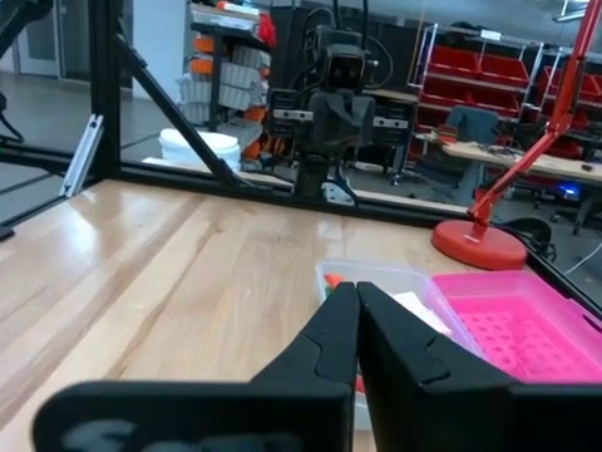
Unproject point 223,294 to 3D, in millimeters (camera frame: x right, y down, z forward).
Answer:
(-81, 72, 433)

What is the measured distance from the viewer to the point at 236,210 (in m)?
0.67

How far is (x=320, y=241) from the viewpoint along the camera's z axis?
60.0 centimetres

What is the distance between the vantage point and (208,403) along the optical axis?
1.40 inches

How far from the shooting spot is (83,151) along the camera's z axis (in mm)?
649

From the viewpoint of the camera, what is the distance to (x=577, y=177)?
2211mm

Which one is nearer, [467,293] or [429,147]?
[467,293]

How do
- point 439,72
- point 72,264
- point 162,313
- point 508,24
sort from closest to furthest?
1. point 162,313
2. point 72,264
3. point 439,72
4. point 508,24

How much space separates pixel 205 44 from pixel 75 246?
7.262 feet

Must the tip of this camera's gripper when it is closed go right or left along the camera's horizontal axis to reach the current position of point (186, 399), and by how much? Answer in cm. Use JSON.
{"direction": "left", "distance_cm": 2.4}

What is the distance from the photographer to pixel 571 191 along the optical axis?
3634mm

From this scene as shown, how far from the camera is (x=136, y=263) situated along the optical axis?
46.8cm

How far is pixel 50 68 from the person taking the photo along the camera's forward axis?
16.690 feet

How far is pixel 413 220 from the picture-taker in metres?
0.72

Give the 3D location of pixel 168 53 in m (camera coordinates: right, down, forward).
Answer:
(-1.525, -1.990, 4.732)

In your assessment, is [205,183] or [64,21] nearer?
[205,183]

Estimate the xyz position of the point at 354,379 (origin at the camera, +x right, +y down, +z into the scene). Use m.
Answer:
(0.008, 0.024, 0.062)

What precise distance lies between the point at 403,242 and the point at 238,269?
28.3 centimetres

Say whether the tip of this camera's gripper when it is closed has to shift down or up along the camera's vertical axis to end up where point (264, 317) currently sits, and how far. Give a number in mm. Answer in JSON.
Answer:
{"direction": "down", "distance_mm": 71}

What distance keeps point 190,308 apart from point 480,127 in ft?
10.04

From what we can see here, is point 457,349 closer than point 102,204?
Yes

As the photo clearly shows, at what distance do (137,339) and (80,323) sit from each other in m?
0.06

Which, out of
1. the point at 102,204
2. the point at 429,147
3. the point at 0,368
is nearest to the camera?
the point at 0,368

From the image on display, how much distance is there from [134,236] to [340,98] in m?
0.31

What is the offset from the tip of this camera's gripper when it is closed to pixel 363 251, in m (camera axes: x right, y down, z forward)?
(0.076, 0.019, 0.479)

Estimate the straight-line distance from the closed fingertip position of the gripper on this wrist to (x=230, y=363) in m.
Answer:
0.26

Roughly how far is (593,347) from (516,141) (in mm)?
3007
